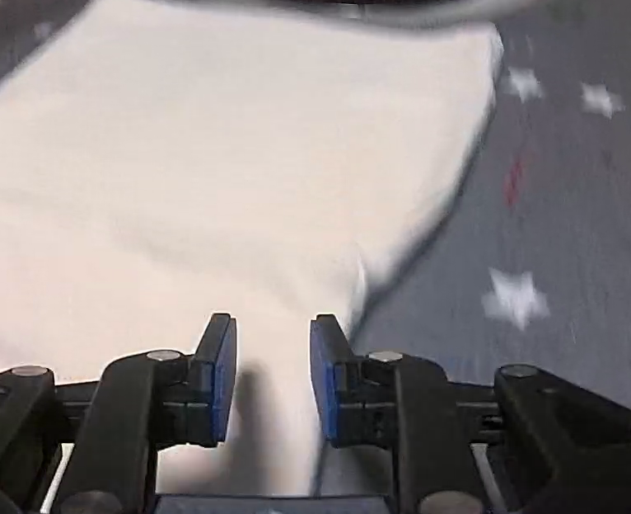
Compute the depth of the spot at x=75, y=226 in camera coordinates. Report lengths in cm. Tell me briefly.
It's 25.0 cm away.
distance camera the spot at x=480, y=83
Report lengths in cm. Tell me briefly.
It's 30.2 cm away.
Is the spot at x=496, y=132 nearer the camera than the spot at x=375, y=414 is?
no
What's the camera depth reading for the spot at x=455, y=117 in cm? Tell me briefly.
28.7 cm.
Depth comparison between the spot at x=384, y=365 and the spot at x=300, y=18: which is farther? Tell me briefly.
My answer is the spot at x=300, y=18.
what is distance between the spot at x=75, y=226 and the spot at x=384, y=365
Report lengths in cm. Tell me briefly.
It's about 18.8 cm.
